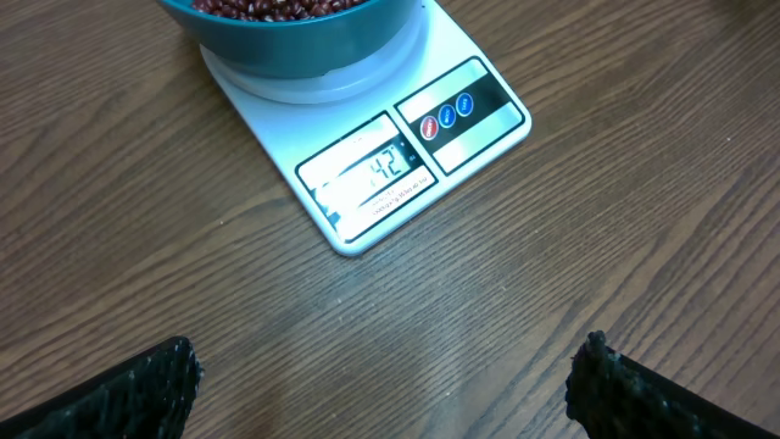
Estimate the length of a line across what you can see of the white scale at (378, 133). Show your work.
Physical size: about 15.1 cm
Edge pixels: (272, 158), (458, 27)
Size in the image = sqrt((458 - 272)^2 + (158 - 27)^2) = 228 px
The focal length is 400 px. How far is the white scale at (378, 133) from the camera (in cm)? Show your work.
Depth = focal length * physical size / size in the image = 400 * 15.1 / 228 = 26.5 cm
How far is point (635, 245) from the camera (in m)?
0.249
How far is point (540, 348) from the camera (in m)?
0.229
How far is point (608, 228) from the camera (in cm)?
25.2
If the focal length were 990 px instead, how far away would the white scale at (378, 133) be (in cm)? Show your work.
Depth = focal length * physical size / size in the image = 990 * 15.1 / 228 = 65.6 cm
